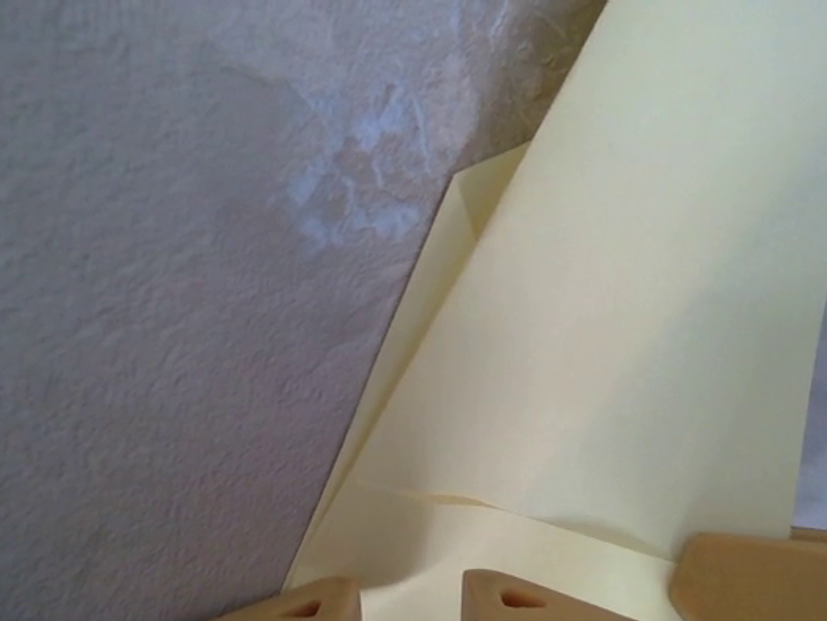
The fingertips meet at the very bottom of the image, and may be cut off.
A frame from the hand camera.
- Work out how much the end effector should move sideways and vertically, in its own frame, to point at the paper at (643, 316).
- Go 0.05 m right and 0.03 m up.
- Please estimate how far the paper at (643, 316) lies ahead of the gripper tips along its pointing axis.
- Around 0.04 m to go.
